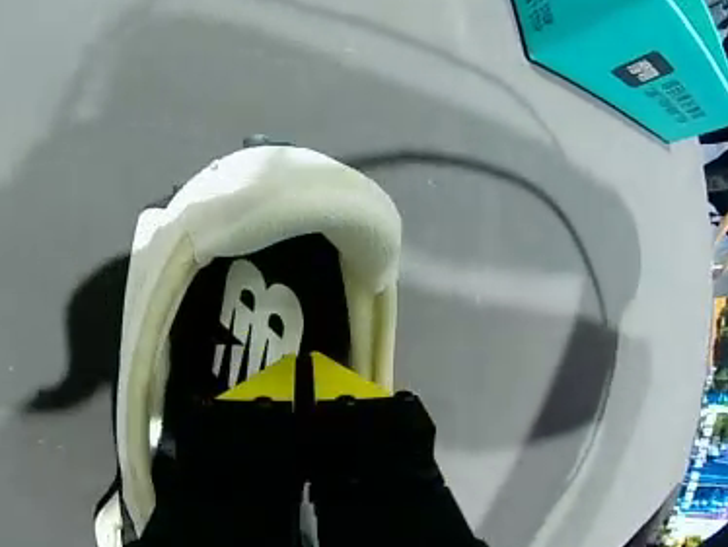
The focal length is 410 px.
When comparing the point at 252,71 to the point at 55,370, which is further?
the point at 252,71

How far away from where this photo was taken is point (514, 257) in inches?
10.87

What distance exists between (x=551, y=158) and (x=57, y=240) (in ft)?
1.114

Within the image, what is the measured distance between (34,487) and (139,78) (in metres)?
0.212

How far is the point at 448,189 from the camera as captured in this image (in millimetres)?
248

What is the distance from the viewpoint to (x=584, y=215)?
12.86 inches

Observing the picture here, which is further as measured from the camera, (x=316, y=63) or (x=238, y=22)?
(x=316, y=63)

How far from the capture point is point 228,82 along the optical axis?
0.600 ft

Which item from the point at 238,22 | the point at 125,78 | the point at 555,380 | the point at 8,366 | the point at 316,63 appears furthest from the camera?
the point at 555,380

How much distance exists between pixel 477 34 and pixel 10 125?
1.034 feet

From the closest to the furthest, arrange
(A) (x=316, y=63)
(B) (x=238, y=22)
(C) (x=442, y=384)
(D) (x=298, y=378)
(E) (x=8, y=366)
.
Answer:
(D) (x=298, y=378) < (E) (x=8, y=366) < (B) (x=238, y=22) < (A) (x=316, y=63) < (C) (x=442, y=384)

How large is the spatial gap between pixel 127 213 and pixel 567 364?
1.084 feet

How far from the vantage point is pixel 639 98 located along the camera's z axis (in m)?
0.342

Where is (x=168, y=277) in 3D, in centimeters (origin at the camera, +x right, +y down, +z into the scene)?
(-4.6, 0.2, 9.0)

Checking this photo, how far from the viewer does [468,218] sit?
0.255 m

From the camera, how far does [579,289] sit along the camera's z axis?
1.045ft

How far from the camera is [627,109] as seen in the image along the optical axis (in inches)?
14.65

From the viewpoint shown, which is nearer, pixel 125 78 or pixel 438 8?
pixel 125 78

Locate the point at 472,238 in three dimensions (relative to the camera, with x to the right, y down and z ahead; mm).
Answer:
(69, -21, 256)

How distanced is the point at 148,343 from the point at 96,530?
139mm

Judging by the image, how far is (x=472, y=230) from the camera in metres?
0.256

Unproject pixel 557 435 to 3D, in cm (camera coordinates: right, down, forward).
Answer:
(16.8, 14.3, 30.9)

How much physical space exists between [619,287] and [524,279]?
16.4 cm
